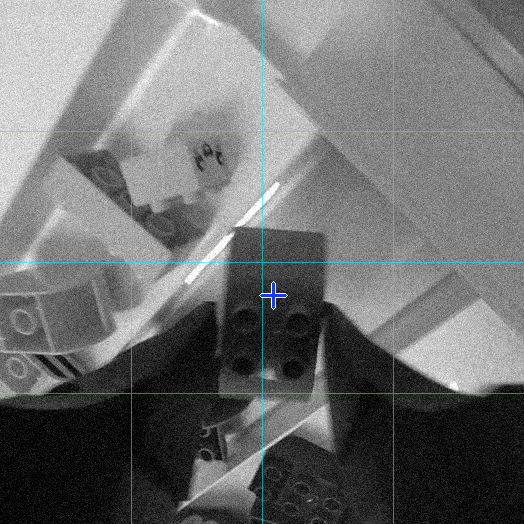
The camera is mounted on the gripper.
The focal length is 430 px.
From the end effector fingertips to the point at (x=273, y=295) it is 0.011 metres.
